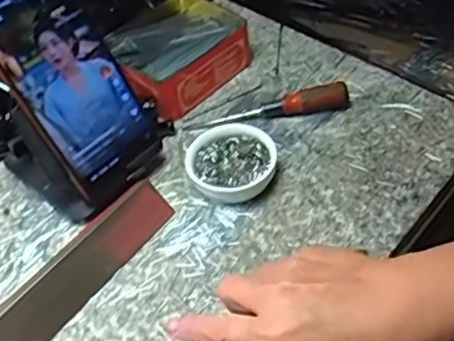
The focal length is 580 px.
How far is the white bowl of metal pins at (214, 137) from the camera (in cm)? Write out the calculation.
Endpoints: (184, 163), (277, 163)
Physical size: about 7.7 cm
Size in pixels = 277 - 184 = 93 px
Distance from the camera = focal length * physical size / size in pixels = 580 * 7.7 / 93 = 48.0 cm
